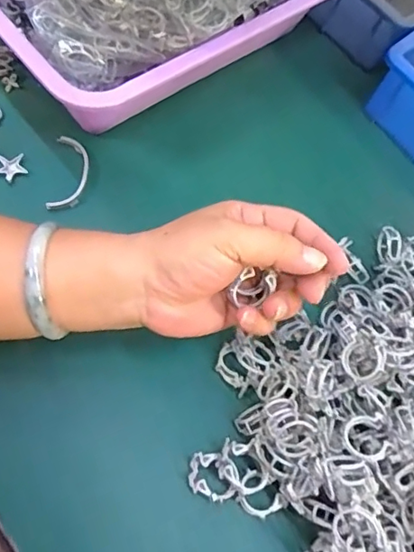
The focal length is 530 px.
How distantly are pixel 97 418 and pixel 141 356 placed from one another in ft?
0.151

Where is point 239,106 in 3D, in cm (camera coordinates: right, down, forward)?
(2.8, -15.1, 45.7)

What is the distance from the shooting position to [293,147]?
46.1 centimetres

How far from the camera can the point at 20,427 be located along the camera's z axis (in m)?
0.335

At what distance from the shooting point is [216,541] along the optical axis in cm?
33.5

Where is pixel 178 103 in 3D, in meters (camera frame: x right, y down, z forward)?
(-0.025, -0.149, 0.440)

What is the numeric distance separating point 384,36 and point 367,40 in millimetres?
17

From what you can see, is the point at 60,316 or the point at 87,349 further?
the point at 87,349

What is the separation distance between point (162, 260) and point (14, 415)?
0.144m

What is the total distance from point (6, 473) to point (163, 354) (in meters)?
0.117

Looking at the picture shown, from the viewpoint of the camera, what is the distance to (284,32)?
490mm

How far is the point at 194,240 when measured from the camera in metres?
0.279

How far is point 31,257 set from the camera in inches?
11.31

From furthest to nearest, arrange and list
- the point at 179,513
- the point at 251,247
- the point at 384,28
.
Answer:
1. the point at 384,28
2. the point at 179,513
3. the point at 251,247

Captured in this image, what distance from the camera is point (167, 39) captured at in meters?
0.362

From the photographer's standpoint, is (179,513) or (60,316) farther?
(179,513)

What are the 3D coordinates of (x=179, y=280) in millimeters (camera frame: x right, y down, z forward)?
(-15, 1, 277)

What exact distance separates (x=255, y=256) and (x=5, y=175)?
21.7 cm

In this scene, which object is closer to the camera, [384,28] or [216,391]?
[216,391]

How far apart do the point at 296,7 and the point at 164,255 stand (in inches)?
10.10

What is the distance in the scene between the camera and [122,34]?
1.171 ft

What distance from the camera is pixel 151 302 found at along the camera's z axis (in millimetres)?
290

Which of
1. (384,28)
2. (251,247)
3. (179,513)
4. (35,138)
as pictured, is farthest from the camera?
(384,28)
